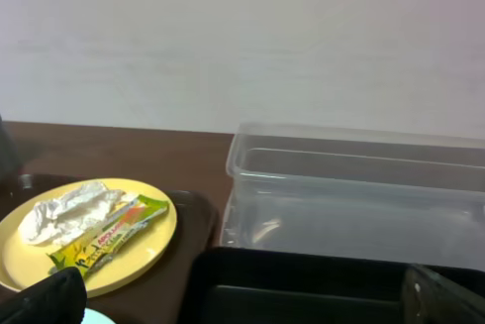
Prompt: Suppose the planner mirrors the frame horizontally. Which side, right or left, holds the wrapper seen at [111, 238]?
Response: right

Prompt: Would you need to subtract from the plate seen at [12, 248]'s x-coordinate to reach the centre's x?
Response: no

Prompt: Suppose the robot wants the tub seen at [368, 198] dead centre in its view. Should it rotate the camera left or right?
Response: right

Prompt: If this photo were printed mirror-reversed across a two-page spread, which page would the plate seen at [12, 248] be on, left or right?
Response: right

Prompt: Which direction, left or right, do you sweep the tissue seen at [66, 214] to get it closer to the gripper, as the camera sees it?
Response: right

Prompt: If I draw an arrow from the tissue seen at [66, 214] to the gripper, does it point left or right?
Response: right

